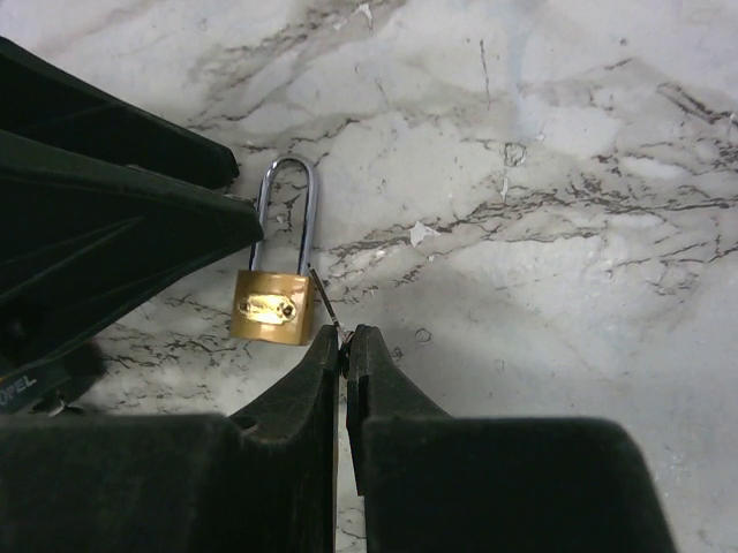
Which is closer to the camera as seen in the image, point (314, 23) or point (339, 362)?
point (339, 362)

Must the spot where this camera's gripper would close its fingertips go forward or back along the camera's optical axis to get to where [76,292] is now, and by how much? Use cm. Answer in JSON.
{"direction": "back", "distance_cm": 2.1}

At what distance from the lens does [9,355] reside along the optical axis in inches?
4.73

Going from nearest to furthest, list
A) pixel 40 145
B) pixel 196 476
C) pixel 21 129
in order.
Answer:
pixel 196 476
pixel 40 145
pixel 21 129

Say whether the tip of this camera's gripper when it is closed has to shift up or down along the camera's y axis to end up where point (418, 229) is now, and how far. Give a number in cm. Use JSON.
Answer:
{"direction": "up", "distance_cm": 3.6}

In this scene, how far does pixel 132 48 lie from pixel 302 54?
0.084m

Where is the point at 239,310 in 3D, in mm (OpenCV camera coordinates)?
(-50, 12, 173)

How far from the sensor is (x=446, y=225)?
16.5cm

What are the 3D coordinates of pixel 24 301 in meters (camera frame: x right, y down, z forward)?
(-0.095, 0.006, 0.123)

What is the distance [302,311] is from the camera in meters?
0.167

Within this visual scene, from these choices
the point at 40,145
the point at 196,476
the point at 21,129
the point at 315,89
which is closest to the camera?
the point at 196,476

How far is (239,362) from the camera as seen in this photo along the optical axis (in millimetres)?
183

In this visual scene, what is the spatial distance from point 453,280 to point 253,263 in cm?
7.8

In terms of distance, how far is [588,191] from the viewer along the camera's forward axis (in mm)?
154

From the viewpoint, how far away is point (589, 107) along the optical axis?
0.507 feet

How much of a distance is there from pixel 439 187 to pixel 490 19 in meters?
0.064

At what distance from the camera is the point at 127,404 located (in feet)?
0.640

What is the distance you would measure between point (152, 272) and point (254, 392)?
0.067 meters

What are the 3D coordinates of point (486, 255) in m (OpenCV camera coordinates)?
(0.041, -0.008, 0.161)

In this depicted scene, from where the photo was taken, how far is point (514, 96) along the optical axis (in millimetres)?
161

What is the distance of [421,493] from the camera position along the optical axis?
0.102 feet

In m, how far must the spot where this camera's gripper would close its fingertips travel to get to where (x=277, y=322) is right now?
0.034

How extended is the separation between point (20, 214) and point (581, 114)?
0.168 meters

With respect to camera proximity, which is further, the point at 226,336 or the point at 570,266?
the point at 226,336

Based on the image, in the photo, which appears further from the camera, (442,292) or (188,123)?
(188,123)

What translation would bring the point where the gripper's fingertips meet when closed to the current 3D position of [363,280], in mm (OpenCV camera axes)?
(4, -18, 22)

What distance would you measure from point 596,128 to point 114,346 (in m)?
0.211
